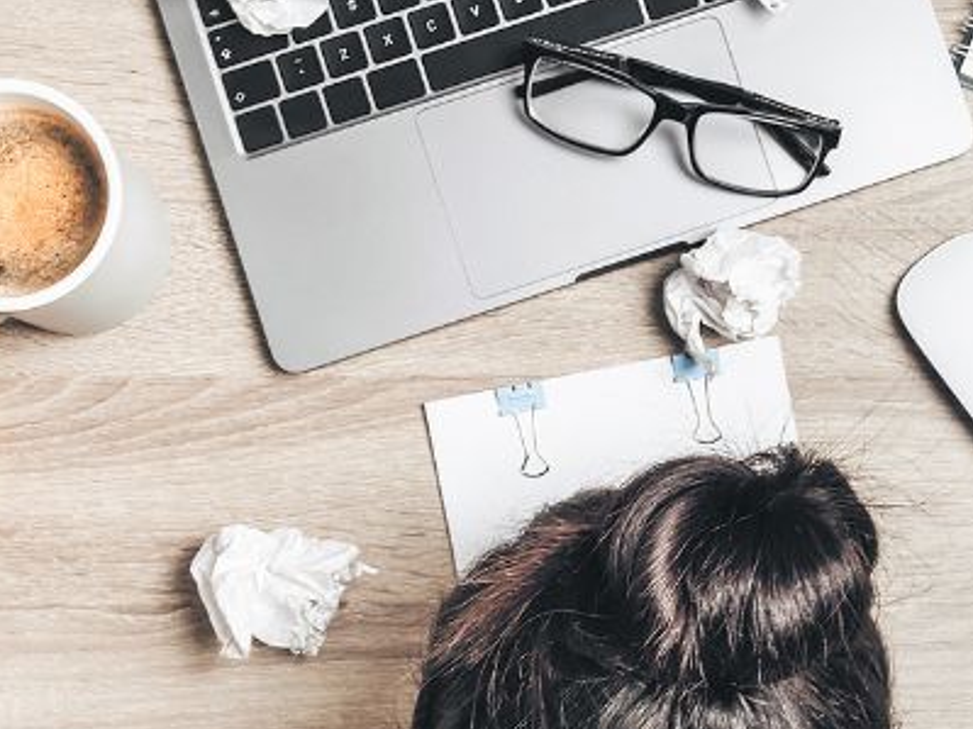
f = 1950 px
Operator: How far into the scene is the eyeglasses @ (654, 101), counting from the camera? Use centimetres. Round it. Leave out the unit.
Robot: 78
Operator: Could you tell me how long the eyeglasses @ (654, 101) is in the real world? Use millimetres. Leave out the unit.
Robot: 126
